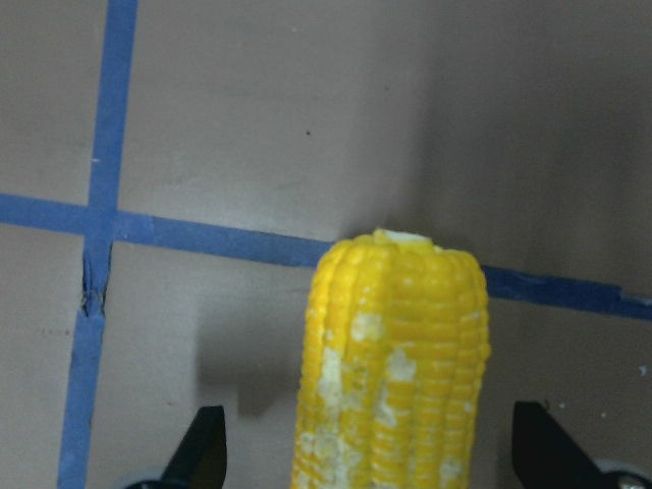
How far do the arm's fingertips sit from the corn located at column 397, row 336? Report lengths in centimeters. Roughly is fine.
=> About 6 centimeters.
